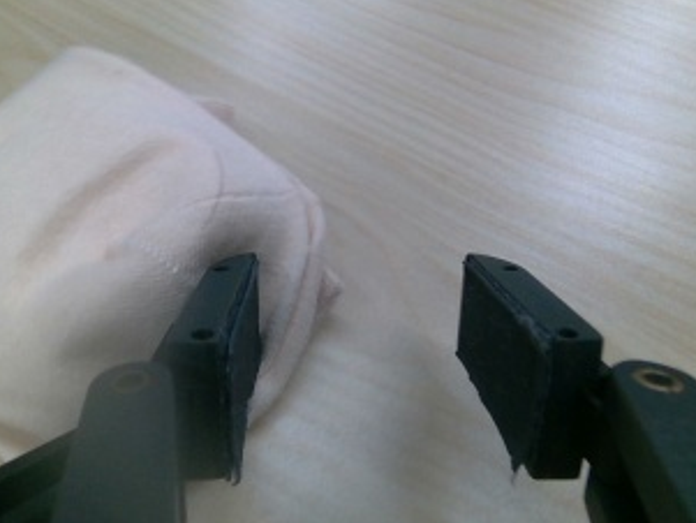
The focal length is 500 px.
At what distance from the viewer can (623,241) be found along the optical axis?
5.91 inches

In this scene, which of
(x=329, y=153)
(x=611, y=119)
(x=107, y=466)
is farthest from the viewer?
(x=611, y=119)

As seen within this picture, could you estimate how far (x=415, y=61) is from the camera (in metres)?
0.183

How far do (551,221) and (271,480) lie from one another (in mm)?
106

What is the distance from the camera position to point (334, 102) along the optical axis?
0.546ft

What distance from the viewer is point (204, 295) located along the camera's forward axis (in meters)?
0.075

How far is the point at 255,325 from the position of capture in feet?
0.283

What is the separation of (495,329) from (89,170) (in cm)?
7.4

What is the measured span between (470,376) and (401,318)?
0.026m

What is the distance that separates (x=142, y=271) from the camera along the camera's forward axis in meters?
0.077

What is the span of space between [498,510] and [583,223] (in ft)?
0.284

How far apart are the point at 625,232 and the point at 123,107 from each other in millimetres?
139

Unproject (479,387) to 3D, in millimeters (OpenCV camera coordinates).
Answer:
(24, 24, 95)

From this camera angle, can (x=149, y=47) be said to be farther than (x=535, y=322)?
Yes

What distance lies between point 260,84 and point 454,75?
0.228ft

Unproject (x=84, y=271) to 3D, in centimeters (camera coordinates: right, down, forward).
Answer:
(-4.1, 0.2, 7.5)

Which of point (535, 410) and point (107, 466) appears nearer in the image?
point (107, 466)

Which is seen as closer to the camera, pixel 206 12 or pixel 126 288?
pixel 126 288

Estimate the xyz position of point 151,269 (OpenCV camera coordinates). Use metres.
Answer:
(-0.031, 0.001, 0.077)

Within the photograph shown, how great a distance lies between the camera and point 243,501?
0.100 metres

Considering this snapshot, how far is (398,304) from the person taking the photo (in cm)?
12.9

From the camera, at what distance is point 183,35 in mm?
176

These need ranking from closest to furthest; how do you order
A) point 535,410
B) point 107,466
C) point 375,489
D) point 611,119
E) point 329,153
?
point 107,466 < point 535,410 < point 375,489 < point 329,153 < point 611,119
